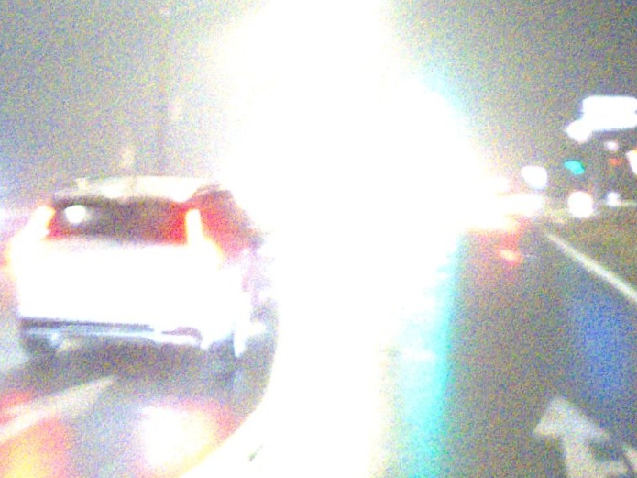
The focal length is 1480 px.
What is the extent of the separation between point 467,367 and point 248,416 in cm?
317

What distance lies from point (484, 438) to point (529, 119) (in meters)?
60.4

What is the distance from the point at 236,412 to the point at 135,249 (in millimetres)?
1653

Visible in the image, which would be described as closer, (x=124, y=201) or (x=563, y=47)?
(x=124, y=201)

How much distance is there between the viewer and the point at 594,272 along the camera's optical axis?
2701 inches

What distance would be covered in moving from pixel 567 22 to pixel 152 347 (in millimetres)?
59166

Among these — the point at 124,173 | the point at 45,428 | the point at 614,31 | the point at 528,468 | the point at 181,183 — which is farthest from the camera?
the point at 614,31

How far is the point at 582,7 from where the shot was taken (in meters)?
67.7

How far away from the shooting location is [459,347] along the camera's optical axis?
1411 cm

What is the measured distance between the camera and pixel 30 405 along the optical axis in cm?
978

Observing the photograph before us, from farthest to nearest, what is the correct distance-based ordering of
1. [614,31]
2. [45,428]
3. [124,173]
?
[614,31], [124,173], [45,428]

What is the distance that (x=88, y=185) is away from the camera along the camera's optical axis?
11.9 meters

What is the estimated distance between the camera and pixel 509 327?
53.7 ft

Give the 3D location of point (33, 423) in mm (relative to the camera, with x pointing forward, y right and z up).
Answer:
(9240, -1761, -1082)

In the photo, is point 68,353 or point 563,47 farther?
point 563,47

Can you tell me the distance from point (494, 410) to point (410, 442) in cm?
153

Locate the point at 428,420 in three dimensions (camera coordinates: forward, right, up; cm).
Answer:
(978, 72, -114)

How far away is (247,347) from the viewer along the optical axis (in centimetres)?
1170

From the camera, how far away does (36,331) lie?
1108 centimetres

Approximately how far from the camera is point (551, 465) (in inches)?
331

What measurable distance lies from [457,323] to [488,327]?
18.7 inches

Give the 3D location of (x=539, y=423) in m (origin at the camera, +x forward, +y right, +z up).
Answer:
(9.82, 1.46, -1.16)

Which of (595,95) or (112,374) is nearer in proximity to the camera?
(112,374)
